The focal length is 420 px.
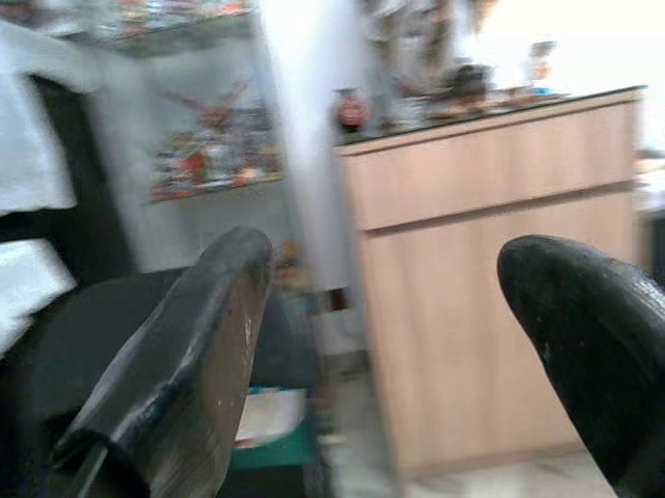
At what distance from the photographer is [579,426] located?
0.078 metres

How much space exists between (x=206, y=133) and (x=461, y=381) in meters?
0.876

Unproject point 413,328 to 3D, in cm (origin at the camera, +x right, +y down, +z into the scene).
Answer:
(16.6, 17.6, 90.1)

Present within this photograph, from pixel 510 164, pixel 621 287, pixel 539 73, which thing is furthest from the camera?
pixel 539 73

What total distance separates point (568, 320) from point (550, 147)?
0.845 meters

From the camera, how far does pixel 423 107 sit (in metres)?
0.946

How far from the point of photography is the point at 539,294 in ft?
0.281

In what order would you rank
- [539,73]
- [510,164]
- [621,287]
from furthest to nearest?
[539,73], [510,164], [621,287]

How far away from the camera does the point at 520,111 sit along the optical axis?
2.597 feet

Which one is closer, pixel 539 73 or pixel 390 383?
pixel 390 383

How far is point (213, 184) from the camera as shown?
41.97 inches

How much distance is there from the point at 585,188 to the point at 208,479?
0.939 meters

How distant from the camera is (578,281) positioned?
75mm

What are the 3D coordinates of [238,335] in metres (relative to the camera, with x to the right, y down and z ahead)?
(-0.017, 0.016, 0.074)

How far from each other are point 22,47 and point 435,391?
1233 mm

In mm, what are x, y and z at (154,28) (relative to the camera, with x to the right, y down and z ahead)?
(-425, -511, 975)

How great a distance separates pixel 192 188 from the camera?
1064 mm

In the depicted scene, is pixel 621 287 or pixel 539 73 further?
pixel 539 73

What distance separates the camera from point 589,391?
0.240ft

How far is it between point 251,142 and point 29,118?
499mm

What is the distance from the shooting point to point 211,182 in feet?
3.561

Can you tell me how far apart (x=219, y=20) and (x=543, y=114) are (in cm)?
75.2

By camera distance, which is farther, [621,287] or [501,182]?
[501,182]
